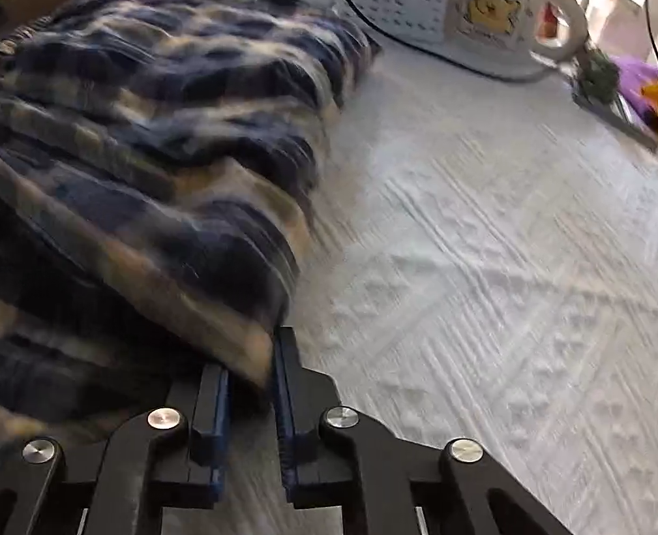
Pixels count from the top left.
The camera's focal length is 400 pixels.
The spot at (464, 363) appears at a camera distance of 13.7 centimeters.
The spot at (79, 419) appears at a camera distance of 9.9 centimeters.
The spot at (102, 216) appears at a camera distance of 10.5 centimeters.
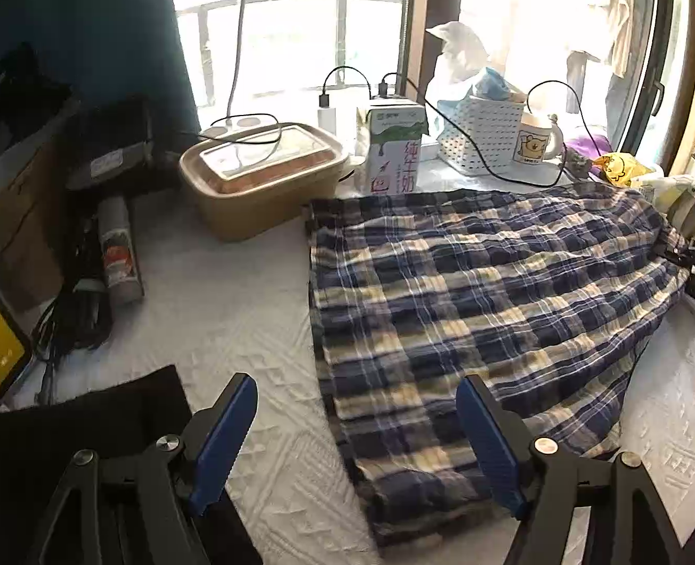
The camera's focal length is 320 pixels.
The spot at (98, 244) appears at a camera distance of 21.2 centimeters.
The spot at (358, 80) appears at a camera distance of 167.8 centimeters.
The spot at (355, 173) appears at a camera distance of 35.0 centimeters.
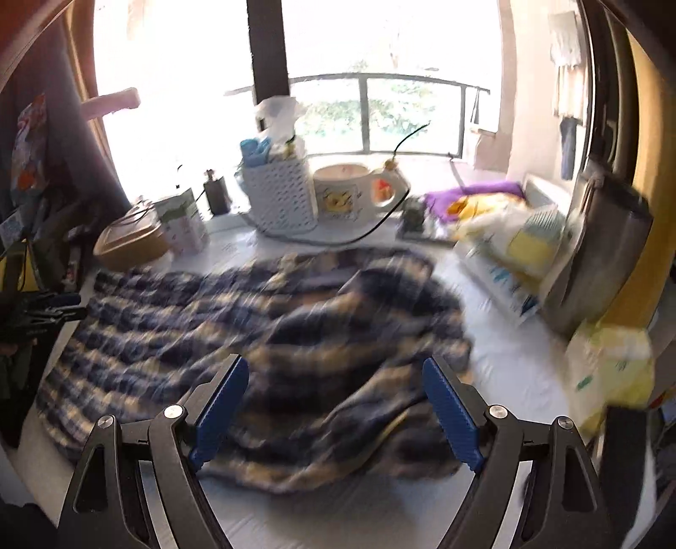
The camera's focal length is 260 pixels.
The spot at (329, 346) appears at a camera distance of 15.5 centimeters.
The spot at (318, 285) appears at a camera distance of 21.2 centimeters.
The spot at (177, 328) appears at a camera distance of 22.1 centimeters.
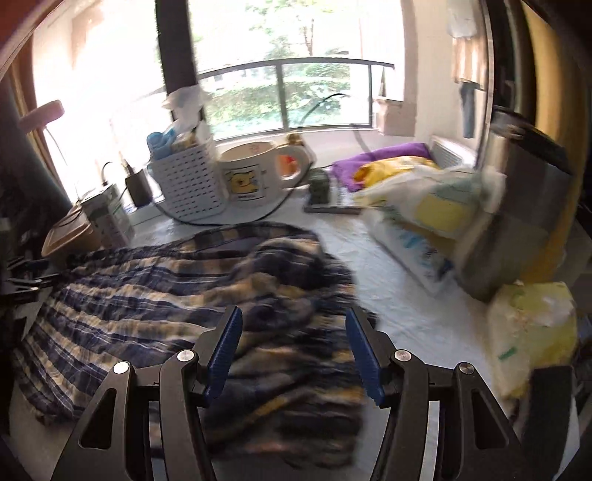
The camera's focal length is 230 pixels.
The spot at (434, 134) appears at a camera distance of 151.2 centimeters.
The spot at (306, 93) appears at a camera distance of 150.2 centimeters.
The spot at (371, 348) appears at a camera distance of 7.6 centimeters.
